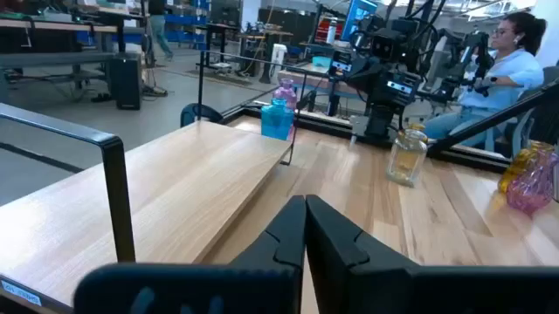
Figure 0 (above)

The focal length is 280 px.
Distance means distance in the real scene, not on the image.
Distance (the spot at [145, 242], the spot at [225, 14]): 5.62 metres
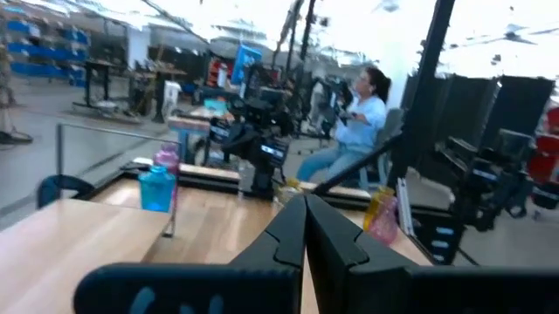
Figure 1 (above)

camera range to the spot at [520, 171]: 0.65 metres
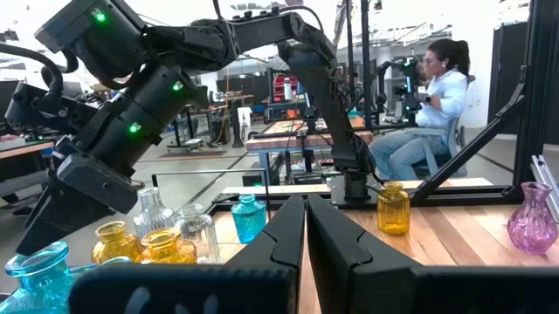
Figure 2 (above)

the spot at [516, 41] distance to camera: 3.28 metres
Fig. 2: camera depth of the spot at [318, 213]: 0.09 metres
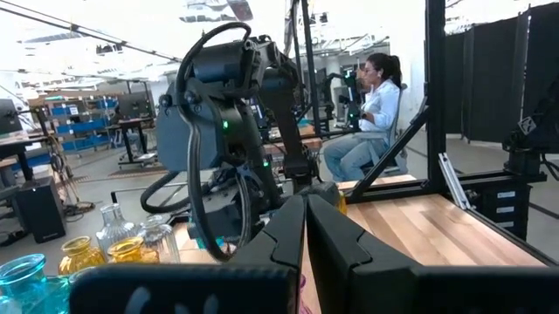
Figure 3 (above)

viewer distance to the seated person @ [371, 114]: 2.08 metres
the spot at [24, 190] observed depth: 2.78 metres
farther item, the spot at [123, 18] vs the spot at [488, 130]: the spot at [123, 18]
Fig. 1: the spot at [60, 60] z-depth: 4.90 metres
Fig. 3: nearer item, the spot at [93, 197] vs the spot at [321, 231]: the spot at [321, 231]
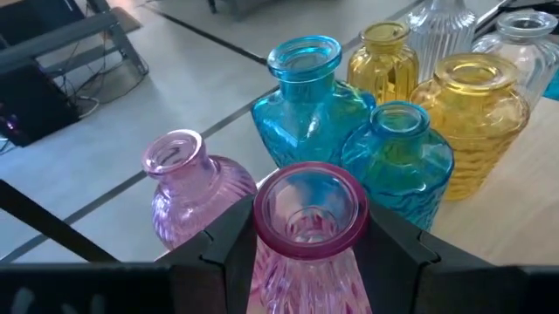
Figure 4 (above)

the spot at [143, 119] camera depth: 2.06 metres
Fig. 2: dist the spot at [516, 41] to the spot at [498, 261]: 4.02 metres
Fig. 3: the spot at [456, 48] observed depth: 3.90 metres
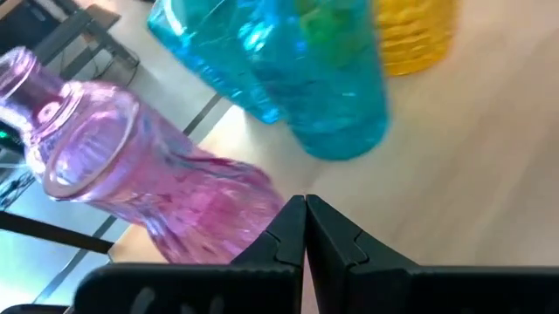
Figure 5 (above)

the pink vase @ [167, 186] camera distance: 0.13 metres
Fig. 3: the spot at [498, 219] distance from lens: 0.76 metres
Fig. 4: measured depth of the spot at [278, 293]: 0.12 metres
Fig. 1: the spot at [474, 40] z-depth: 3.73 metres
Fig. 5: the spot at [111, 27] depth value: 3.29 metres
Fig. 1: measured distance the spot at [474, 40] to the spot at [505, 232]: 2.49 metres
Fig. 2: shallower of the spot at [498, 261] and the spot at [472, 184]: the spot at [498, 261]
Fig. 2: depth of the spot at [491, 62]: 3.61 metres
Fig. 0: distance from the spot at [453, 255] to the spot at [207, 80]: 4.96 metres
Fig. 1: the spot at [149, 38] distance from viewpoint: 4.78 metres
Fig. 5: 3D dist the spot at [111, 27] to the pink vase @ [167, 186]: 4.03 metres
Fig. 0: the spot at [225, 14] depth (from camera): 5.10 metres
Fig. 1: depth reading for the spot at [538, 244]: 2.83 metres
